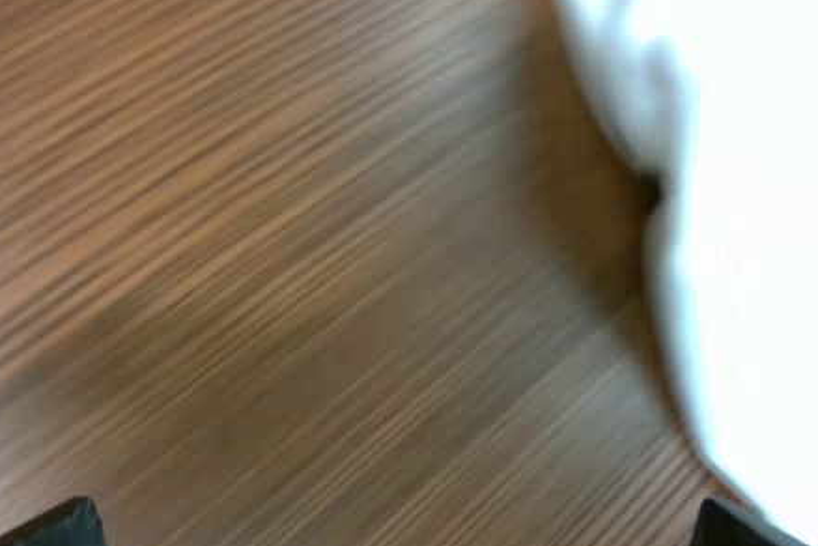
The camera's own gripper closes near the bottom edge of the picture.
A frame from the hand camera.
Q1. how much distance between gripper fingers and the white fabric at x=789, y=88
1) 11 cm
2) 19 cm
A1. 2

